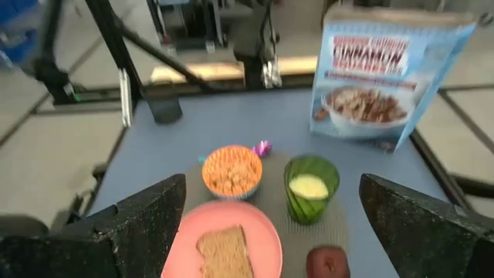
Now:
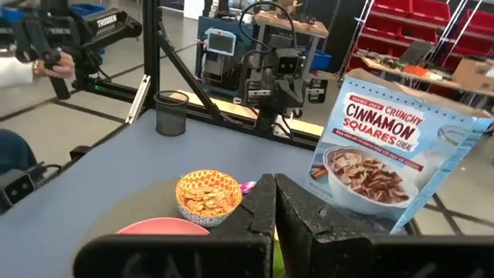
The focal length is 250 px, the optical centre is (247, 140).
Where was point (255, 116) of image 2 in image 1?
[242, 72]
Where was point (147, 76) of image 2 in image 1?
[124, 74]
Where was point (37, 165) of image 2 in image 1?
[74, 199]
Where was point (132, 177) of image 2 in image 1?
[157, 177]
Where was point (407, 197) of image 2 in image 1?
[406, 113]
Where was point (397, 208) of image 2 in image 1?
[398, 126]
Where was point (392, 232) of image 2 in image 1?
[398, 145]
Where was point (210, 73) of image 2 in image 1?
[172, 27]
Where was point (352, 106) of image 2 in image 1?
[338, 48]
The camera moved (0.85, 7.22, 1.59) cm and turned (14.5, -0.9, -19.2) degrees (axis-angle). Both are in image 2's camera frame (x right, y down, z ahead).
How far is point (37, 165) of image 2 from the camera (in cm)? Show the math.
Match in image 1: (74, 199)
Lens distortion: small
Corrected for the turn = (74, 199) rotated by (-14.5, 0.9, 19.2) degrees = (48, 203)
Shift in y = 203 - 165 = 38 px
Pixels from centre = 203 - 140 = 63 px
Depth = (focal length * move down - pixels from centre * move ahead) / shift = (250 * 7.22 - 63 * 1.59) / 38 = (1805 - 100.17) / 38 = 1704.83 / 38 = 44.9 cm
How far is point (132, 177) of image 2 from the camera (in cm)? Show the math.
Match in image 1: (157, 177)
Lens distortion: small
Corrected for the turn = (157, 177) rotated by (-14.5, 0.9, 19.2) degrees = (138, 210)
Shift in y = 210 - 177 = 33 px
Pixels from centre = 210 - 140 = 70 px
Depth = (focal length * move down - pixels from centre * move ahead) / shift = (250 * 7.22 - 70 * 1.59) / 33 = (1805 - 111.3) / 33 = 1693.7 / 33 = 51.3 cm
